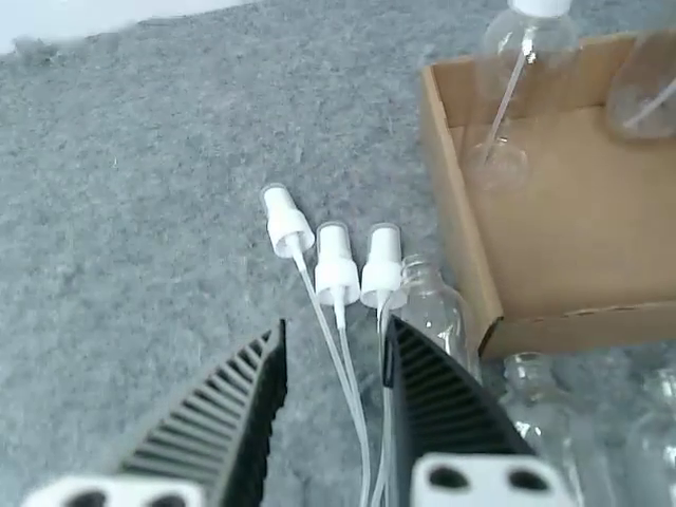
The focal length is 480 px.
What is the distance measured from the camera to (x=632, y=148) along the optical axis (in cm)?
29.5

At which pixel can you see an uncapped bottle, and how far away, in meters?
[433, 307], 0.246 meters

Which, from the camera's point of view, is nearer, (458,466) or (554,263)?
(458,466)

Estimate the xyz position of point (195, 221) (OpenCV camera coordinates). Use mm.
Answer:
(-91, -22, 307)

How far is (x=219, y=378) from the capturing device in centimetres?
10.3

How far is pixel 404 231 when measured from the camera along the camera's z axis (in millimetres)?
284

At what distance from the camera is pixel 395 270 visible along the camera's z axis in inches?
9.80

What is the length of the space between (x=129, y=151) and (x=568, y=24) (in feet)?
0.95

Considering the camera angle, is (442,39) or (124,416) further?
(442,39)

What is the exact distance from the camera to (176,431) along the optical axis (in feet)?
0.28

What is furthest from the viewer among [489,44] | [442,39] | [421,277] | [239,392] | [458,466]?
[442,39]

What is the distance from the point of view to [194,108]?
1.203ft

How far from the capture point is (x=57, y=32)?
431mm

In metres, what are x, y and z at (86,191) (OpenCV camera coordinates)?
(-0.175, -0.045, 0.334)

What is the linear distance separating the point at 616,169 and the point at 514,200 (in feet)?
0.21

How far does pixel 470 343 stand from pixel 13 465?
237 mm

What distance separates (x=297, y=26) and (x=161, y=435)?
393 millimetres

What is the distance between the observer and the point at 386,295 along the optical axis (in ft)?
0.80
